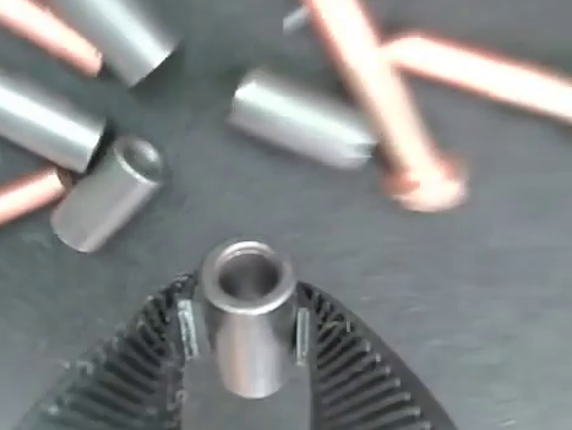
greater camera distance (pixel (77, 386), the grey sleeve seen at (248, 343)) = The grey sleeve seen at (248, 343).
